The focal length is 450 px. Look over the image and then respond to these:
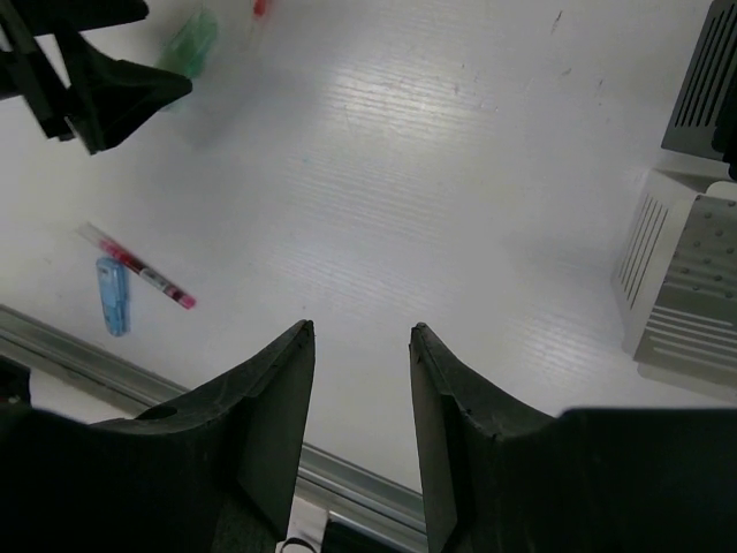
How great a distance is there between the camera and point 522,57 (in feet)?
0.873

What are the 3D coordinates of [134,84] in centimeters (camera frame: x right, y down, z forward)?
(-15.1, -11.6, 27.6)

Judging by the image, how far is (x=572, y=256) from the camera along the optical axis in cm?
28.9

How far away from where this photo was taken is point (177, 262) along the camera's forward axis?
411mm

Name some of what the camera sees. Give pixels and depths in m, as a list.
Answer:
- white slatted bin [679,277]: 0.268 m
- black bin [705,75]: 0.197 m

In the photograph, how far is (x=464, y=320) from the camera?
1.080 ft

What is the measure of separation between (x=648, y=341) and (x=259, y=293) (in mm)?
290

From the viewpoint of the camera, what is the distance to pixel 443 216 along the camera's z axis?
0.312m

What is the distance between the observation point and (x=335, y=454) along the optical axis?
414 millimetres

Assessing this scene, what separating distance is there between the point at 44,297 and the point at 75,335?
5.5 cm

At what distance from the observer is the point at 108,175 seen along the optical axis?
40.9 cm

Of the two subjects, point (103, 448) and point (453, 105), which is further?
point (453, 105)

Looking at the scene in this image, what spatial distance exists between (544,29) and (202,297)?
1.121 feet

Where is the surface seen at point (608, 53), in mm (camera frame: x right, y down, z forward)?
(129, -123, 250)

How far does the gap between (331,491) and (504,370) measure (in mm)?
226

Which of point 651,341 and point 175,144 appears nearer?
point 651,341

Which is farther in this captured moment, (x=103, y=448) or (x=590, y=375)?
(x=590, y=375)

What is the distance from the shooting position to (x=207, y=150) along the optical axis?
0.363 metres
